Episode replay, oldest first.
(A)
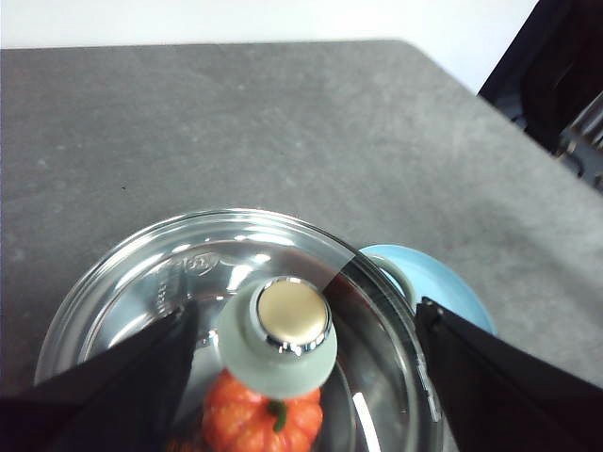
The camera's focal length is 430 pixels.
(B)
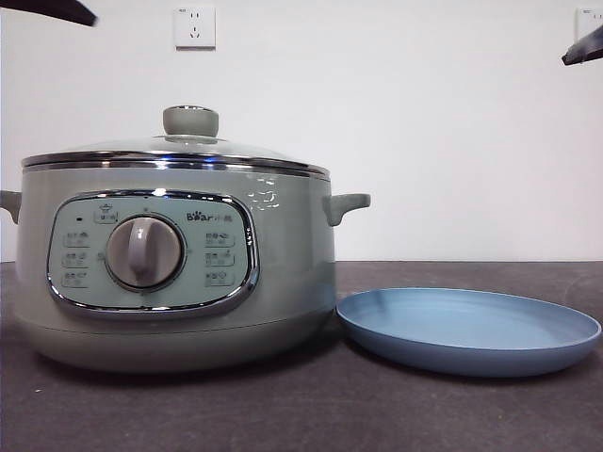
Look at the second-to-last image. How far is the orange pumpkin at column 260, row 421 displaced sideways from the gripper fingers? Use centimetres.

left: 3.1

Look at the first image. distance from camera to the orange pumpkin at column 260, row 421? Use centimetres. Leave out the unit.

27.0

